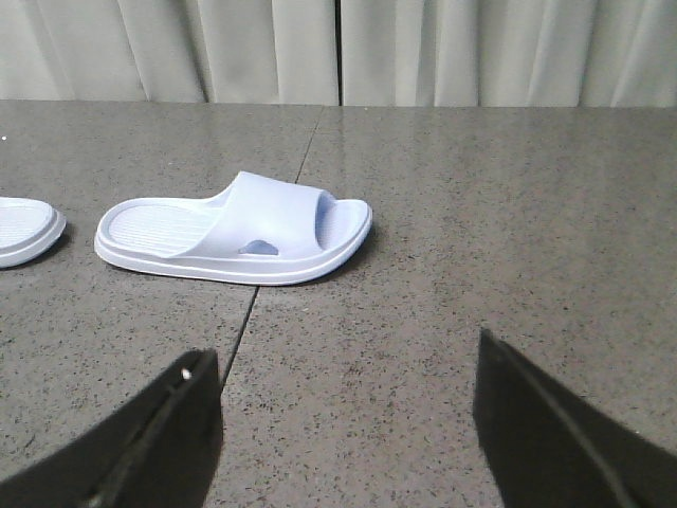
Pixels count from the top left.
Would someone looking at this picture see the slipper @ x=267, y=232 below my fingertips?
No
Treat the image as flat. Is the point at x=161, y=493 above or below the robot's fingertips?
Below
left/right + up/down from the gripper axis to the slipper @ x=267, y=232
Left by 60 mm and down by 68 mm
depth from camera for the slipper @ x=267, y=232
415 mm
